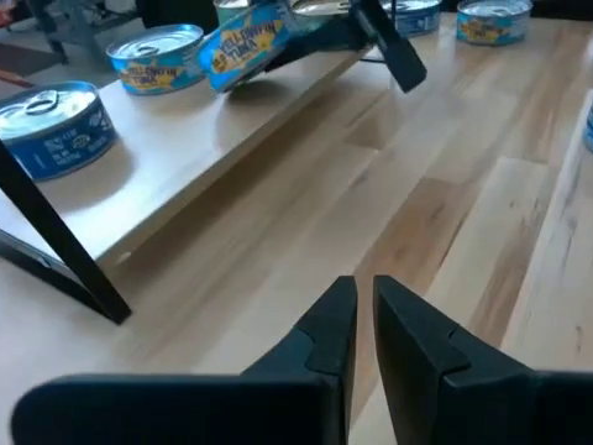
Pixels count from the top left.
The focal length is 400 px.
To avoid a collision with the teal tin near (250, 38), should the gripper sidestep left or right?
right
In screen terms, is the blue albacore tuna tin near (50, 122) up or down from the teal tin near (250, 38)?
down
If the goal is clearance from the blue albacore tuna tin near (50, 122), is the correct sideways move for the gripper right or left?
right
